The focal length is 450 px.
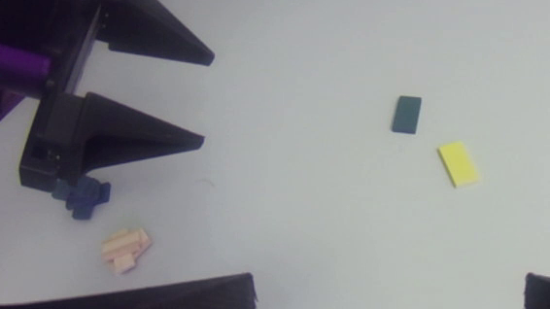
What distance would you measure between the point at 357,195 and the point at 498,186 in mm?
116

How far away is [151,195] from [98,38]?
18.4 cm

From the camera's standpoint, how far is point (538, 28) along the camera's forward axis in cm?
42.7

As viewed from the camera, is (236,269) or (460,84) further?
(460,84)

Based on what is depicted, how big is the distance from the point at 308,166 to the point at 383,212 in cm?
8.1

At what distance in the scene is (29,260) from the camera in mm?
417

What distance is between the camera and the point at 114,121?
225 millimetres

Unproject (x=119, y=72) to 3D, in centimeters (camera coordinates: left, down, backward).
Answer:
(21.7, -10.9, -57.3)

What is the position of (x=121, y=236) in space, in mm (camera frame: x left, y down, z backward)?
(140, 70, -379)

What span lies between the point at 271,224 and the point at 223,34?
29.2 centimetres

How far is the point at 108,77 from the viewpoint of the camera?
573 millimetres

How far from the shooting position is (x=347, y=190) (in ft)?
1.189

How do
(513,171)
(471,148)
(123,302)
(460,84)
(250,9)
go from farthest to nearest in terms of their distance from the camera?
(250,9), (460,84), (471,148), (513,171), (123,302)

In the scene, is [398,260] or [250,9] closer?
[398,260]

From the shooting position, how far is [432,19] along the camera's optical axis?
475 mm

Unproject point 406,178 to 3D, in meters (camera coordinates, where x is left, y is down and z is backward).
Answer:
(-0.107, 0.020, -0.354)

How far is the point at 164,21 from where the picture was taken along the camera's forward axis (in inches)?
10.63

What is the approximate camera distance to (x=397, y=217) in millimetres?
335

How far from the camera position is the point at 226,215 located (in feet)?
1.249

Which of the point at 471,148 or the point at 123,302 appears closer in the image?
the point at 123,302

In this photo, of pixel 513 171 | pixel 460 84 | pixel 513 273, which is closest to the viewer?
pixel 513 273

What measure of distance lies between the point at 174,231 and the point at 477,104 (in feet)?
0.985
